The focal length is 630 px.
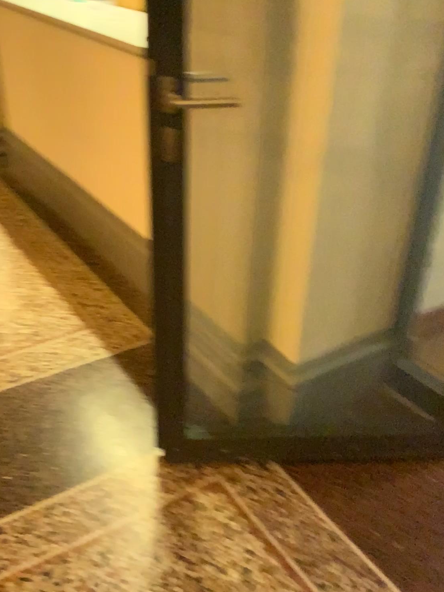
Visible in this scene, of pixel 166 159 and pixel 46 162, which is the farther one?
pixel 46 162

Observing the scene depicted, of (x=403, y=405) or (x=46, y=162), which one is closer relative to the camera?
(x=403, y=405)

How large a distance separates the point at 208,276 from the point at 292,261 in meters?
0.36

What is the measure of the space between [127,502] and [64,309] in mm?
1052

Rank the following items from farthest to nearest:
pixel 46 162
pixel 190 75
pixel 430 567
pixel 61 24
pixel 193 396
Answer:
1. pixel 46 162
2. pixel 61 24
3. pixel 193 396
4. pixel 430 567
5. pixel 190 75

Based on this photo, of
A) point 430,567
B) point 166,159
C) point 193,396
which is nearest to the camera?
point 166,159

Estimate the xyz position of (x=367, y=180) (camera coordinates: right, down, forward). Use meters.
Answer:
(0.40, -0.32, 1.76)

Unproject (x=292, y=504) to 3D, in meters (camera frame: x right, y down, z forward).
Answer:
(0.19, 0.57, 1.74)

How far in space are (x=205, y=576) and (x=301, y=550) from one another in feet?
0.85

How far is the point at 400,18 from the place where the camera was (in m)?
1.56

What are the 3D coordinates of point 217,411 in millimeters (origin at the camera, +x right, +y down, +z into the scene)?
(-14, 355, 1938)

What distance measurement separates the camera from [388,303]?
81.8 inches

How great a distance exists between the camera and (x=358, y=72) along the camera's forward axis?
5.13 feet

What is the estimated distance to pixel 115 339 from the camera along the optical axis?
7.79 ft

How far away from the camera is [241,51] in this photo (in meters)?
1.65

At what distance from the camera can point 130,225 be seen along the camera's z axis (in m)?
2.69

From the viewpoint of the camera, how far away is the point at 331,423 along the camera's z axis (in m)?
1.89

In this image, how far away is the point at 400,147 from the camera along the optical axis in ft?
5.83

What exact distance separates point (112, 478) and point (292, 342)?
657 mm

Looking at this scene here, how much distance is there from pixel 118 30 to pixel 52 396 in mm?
1490

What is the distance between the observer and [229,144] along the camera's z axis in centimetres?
180

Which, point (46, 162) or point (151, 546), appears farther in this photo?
point (46, 162)

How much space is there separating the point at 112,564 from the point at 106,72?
1915mm
